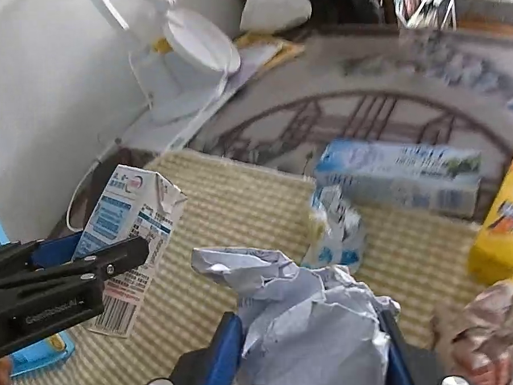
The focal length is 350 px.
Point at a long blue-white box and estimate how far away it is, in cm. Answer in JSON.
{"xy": [395, 180], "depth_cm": 29.2}
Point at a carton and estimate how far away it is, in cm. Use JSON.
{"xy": [139, 228], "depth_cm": 20.2}
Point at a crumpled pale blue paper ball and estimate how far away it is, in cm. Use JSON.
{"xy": [311, 345], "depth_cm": 10.0}
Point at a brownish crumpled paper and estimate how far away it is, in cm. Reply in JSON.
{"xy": [487, 335], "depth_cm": 17.7}
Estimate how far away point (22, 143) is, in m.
0.396
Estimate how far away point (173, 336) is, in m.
0.294
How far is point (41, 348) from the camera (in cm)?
29.8
